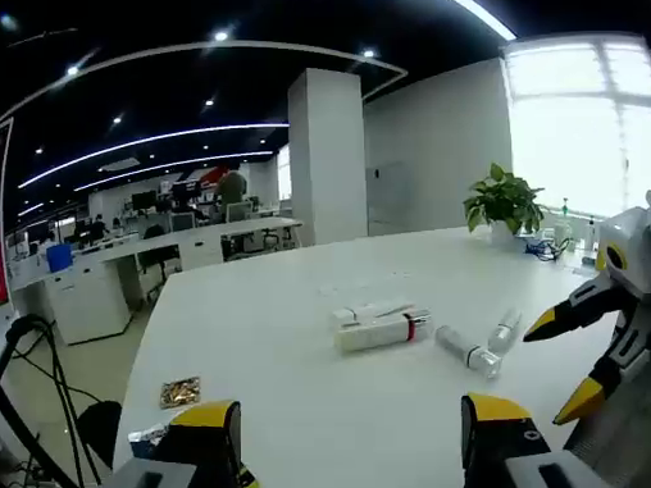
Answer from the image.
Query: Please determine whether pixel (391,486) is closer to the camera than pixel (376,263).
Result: Yes.
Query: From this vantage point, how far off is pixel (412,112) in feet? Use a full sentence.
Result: From the viewpoint of this photo, pixel (412,112) is 10.1 feet away.
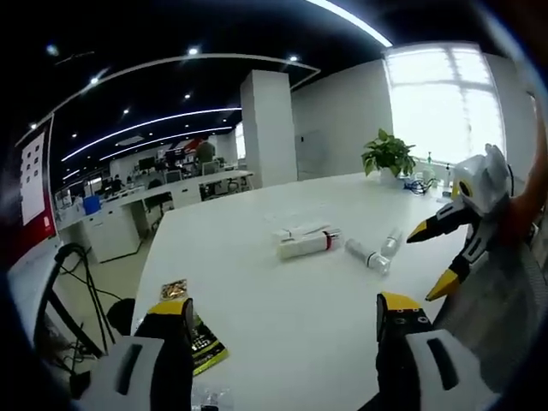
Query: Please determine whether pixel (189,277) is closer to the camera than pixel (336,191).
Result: Yes.
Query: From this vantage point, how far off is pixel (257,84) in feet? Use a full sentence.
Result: From the viewpoint of this photo, pixel (257,84) is 7.7 feet away.
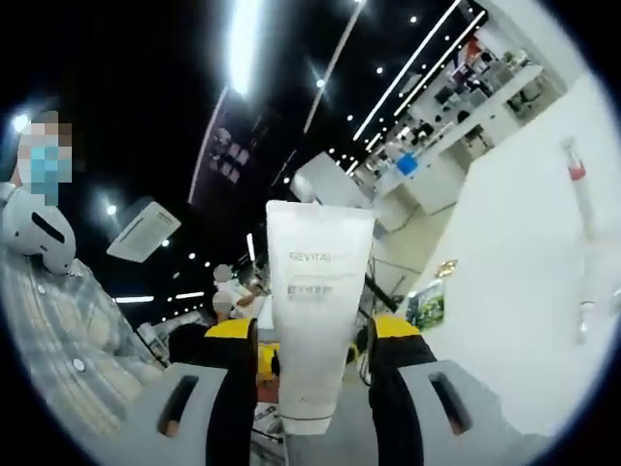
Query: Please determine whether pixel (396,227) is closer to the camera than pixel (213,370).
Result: No.
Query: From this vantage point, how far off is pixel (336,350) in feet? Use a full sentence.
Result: From the viewpoint of this photo, pixel (336,350) is 0.3 feet away.
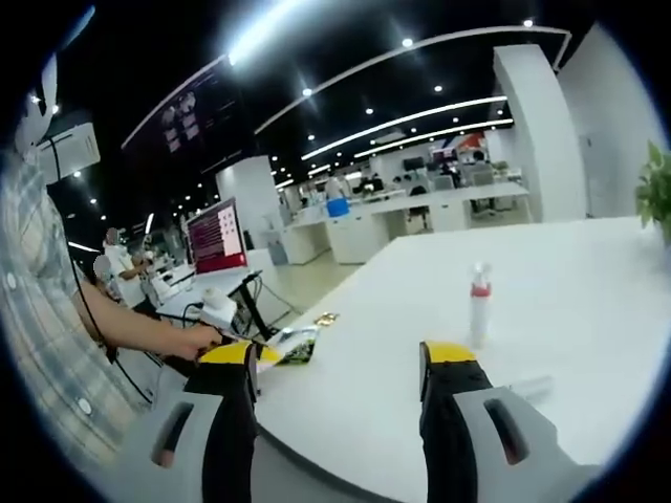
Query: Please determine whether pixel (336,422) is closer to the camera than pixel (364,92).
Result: Yes.
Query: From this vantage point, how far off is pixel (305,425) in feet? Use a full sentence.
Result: From the viewpoint of this photo, pixel (305,425) is 0.9 feet away.
